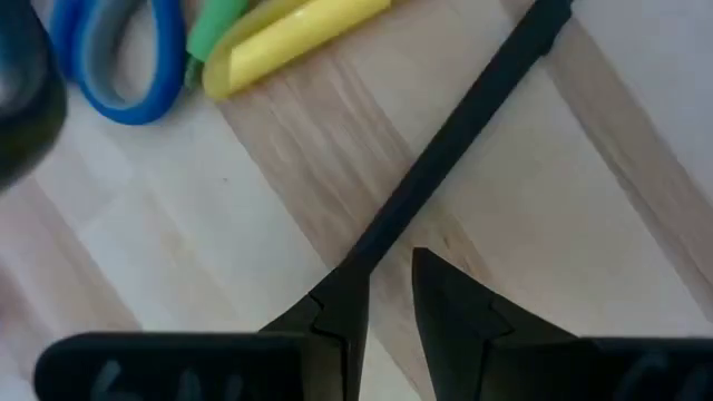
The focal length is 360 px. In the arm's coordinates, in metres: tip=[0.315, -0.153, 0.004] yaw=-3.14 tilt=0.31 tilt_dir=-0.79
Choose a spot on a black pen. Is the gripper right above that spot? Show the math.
Black pen: pixel (457, 133)
Going straight down, the gripper lands at: (396, 257)
Offset right in the image ≈ 0.018 m
Offset up in the image ≈ 0.040 m
Image right, in the arm's axes = (cos(yaw), sin(yaw)) = (cos(-3.14), sin(-3.14)) = (-1.000, -0.002)
Image up, in the arm's axes = (-sin(yaw), cos(yaw)) = (0.002, -1.000)
Move = offset right × image right + offset up × image up = 0.018 × (-1.000, -0.002) + 0.040 × (0.002, -1.000) = (-0.018, -0.040) m
New position = tip + move = (0.315, -0.153) + (-0.018, -0.040) = (0.297, -0.193) m
Distance to move = √((-0.018)² + (-0.040)²) = 0.044 m
Lined up (within 0.02 m)? 0.044 ≥ 0.02, so no
